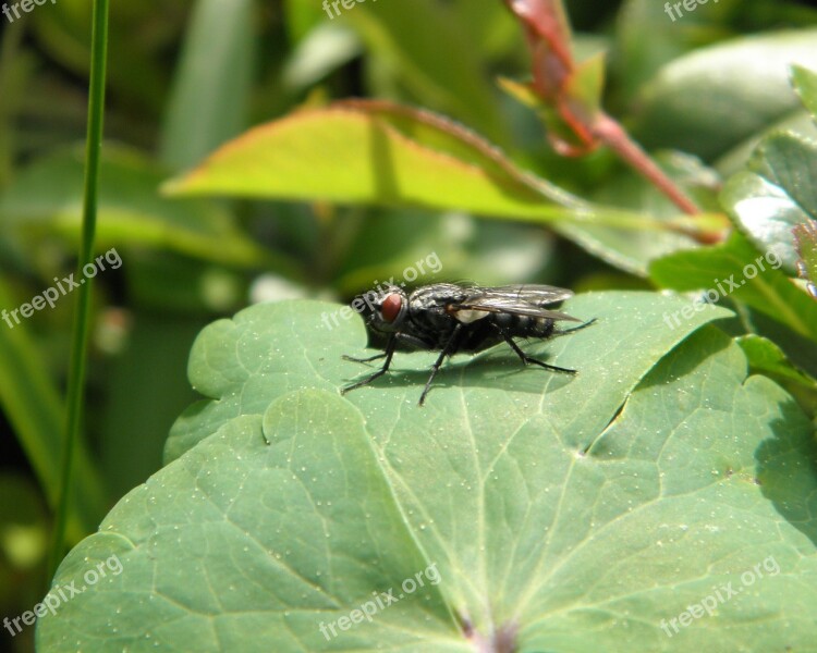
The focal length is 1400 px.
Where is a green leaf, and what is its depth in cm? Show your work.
Position in the image: (388, 167)
Endpoints: (174, 180), (667, 223)
Span in the image = √((667 - 174)² + (223 - 180)²) = 495 px
Physical span ≈ 3.2 cm
Depth = focal length × physical span / span in the image = 1400 × 3.2 / 495 = 9.1 cm
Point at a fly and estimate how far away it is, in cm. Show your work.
Position in the image: (463, 322)
Endpoints: (343, 357), (594, 320)
Span in the image = √((594 - 343)² + (357 - 320)²) = 254 px
Physical span ≈ 1.4 cm
Depth = focal length × physical span / span in the image = 1400 × 1.4 / 254 = 7.7 cm
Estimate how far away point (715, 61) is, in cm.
10.2
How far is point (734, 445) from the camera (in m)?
0.07
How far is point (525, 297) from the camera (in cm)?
7.9
